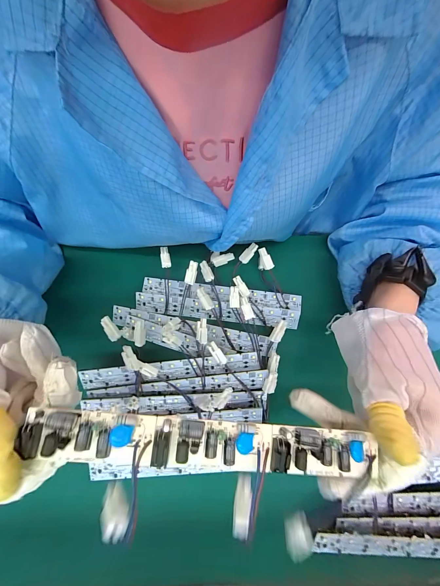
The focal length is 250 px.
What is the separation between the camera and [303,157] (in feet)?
0.644

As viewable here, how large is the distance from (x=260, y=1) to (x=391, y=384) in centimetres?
23.0

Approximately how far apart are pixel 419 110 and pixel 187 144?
0.182 metres

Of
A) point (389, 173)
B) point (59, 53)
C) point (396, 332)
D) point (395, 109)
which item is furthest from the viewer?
point (389, 173)

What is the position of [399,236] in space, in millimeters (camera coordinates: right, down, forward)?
(180, -57, 253)

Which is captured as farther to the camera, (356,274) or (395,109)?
(356,274)

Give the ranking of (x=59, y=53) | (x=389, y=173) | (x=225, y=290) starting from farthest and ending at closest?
(x=225, y=290) > (x=389, y=173) > (x=59, y=53)

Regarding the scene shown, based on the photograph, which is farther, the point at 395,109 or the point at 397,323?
the point at 395,109

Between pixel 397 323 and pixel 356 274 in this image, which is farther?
pixel 356 274

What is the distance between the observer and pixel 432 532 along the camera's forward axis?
23.8 centimetres

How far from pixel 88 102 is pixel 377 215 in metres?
0.276

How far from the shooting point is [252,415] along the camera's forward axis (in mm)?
264

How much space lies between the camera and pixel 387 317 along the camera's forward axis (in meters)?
0.189

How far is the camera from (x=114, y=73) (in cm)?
15.3

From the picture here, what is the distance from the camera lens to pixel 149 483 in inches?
26.75

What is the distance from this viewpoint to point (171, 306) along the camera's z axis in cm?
29.9

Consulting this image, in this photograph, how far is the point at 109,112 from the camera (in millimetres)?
157

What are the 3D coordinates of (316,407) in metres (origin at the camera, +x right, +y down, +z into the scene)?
(0.066, 0.079, 0.173)

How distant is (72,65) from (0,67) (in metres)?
0.072

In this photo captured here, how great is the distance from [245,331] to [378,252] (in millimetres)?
157

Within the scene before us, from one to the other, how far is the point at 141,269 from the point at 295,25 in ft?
0.824

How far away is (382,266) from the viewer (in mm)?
226

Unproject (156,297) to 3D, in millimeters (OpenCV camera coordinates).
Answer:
(-74, 5, 296)
